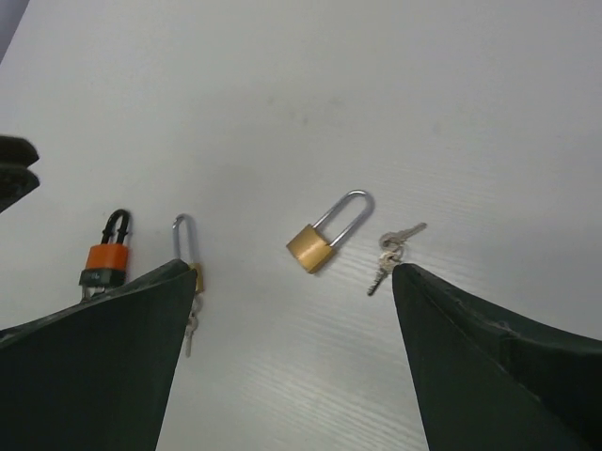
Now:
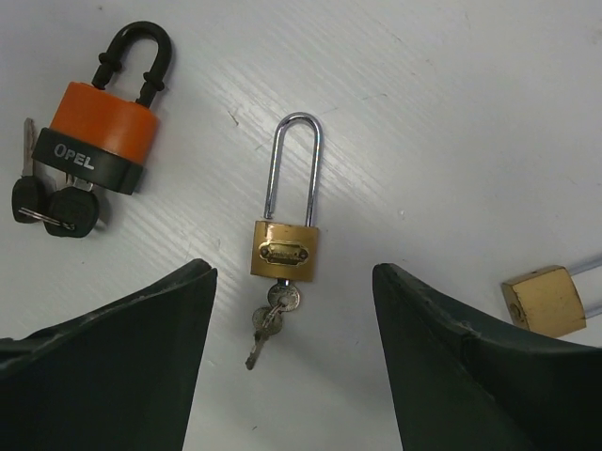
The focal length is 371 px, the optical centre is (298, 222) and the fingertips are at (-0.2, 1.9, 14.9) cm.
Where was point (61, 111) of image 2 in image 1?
[88, 259]
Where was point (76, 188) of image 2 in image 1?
[99, 292]
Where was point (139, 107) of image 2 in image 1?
[117, 244]
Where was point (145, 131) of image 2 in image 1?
[121, 253]
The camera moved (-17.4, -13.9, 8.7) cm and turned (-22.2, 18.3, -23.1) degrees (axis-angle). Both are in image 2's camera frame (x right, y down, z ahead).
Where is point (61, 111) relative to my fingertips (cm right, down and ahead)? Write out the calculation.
In image 1: (88, 259)
Lens distortion: small
With the camera's turn undone = (88, 259) rotated by (22.2, -18.3, 23.1) degrees = (-106, -54)
Disparity in x = -106 - 61 = -167 px
Pixels from centre = -106 - 298 = -404 px
Depth = (focal length * move right - pixels from centre * move ahead) / disparity = (371 * (-17.4) - (-404) * 8.7) / (-167) = (-6455.4 - (-3514.8)) / (-167) = -2940.6 / (-167) = 17.6 cm
Right of the camera ~ -11.4 cm
Down from the camera ~ -5.4 cm
From the fingertips = (right, down, depth) - fingertips = (-11.4, -5.4, 17.6) - (-0.2, 1.9, 14.9) = (-11.2, -7.3, 2.7) cm
Is that point where the fingertips would close? no
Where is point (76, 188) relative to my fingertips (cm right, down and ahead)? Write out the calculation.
In image 1: (99, 292)
Lens distortion: small
With the camera's turn undone = (99, 292) rotated by (22.2, -18.3, 23.1) degrees = (-92, 3)
Disparity in y = 3 - 188 = -185 px
Pixels from centre = 3 - 222 = -219 px
Depth = (focal length * move down - pixels from centre * move ahead) / disparity = (371 * (-13.9) - (-219) * 8.7) / (-185) = (-5156.9 - (-1905.3)) / (-185) = -3251.6 / (-185) = 17.6 cm
Right of the camera ~ -10.7 cm
Down from the camera ~ -1.6 cm
From the fingertips = (right, down, depth) - fingertips = (-10.7, -1.6, 17.6) - (-0.2, 1.9, 14.9) = (-10.5, -3.5, 2.7) cm
Is that point where the fingertips would close? no
